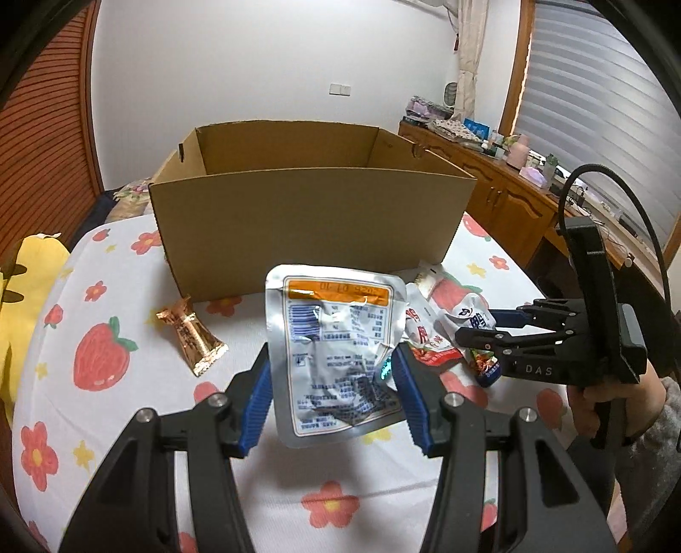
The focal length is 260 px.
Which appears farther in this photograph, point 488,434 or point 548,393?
point 548,393

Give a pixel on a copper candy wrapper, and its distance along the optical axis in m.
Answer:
(193, 336), 0.179 m

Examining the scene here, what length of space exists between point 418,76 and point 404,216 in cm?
228.6

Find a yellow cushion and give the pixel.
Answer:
(26, 289)

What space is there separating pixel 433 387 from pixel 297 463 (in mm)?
115

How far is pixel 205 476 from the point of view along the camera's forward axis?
4.4cm

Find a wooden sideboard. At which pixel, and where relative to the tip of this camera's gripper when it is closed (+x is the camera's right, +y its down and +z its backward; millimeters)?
(502, 191), offset (922, -545, -1067)

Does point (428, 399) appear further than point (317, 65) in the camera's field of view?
No

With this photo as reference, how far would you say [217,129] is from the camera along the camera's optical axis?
0.302 m

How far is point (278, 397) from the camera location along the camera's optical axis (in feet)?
0.321

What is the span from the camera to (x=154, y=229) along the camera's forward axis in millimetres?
300

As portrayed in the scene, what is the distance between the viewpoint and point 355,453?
14.9cm

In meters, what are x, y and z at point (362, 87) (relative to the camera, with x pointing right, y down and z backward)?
(0.193, -1.536, -1.642)

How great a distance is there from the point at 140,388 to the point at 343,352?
0.568 ft

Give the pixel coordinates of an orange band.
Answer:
(338,292)

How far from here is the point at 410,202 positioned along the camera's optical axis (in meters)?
0.230

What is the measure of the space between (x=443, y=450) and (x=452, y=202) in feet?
0.807

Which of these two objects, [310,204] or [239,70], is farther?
[239,70]

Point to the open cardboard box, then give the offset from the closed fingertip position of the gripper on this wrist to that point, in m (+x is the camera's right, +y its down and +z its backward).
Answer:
[310,221], offset (-0.022, -0.084, -0.076)

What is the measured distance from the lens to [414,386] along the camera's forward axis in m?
0.085

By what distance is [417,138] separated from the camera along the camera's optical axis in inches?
70.46

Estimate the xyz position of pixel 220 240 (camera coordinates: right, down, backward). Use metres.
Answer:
(-0.092, -0.033, -0.188)
